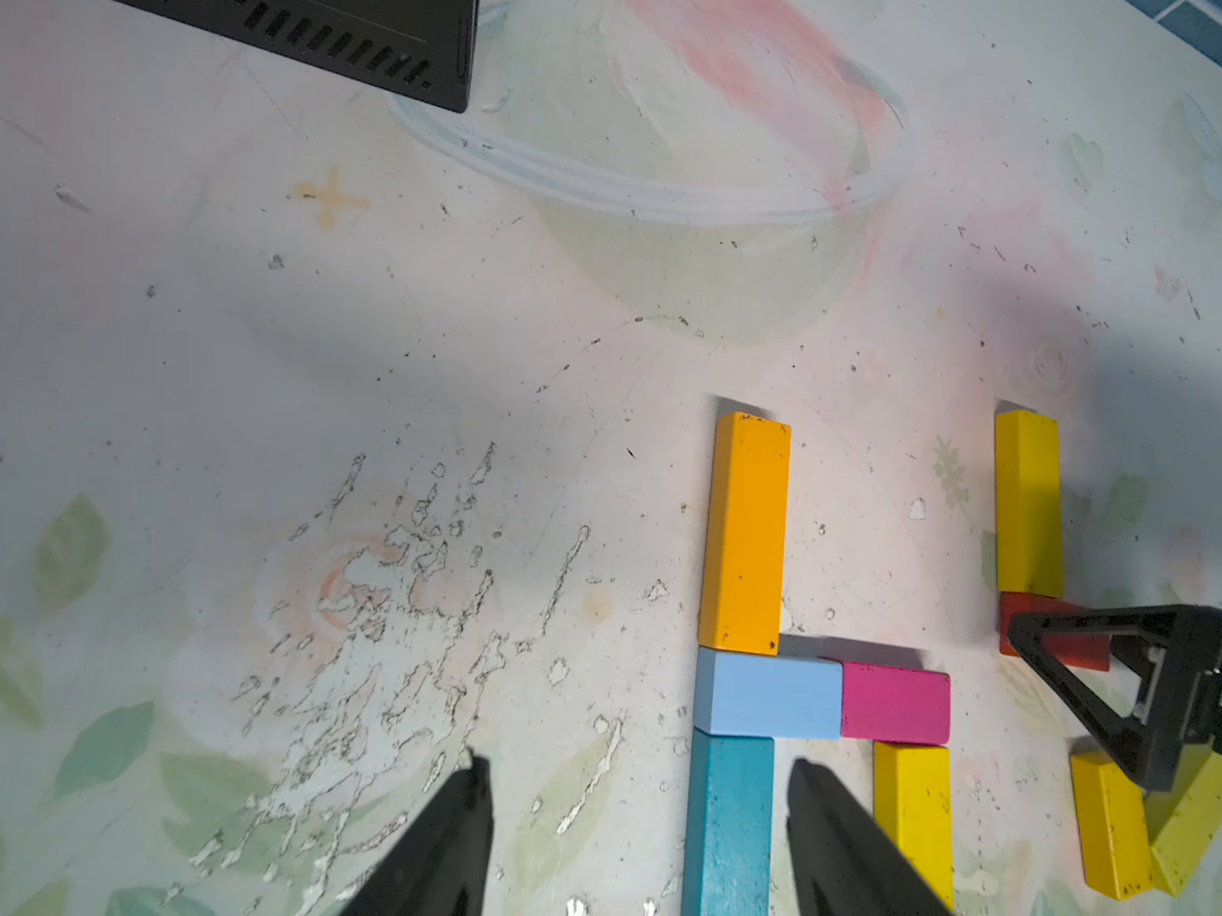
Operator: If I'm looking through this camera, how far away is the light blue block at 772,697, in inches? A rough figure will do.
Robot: Roughly 8 inches.
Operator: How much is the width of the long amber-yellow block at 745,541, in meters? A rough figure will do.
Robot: Roughly 0.03 meters.
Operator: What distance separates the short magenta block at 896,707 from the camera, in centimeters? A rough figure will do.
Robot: Roughly 23 centimeters.
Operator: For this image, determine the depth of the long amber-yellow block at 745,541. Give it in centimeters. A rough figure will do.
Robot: Roughly 22 centimeters.
